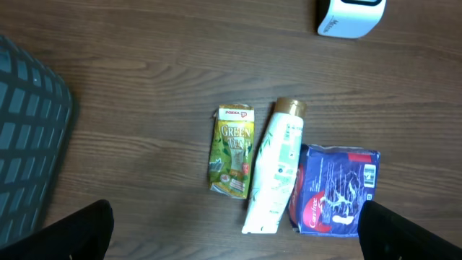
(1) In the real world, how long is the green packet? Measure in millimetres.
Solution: 129 mm
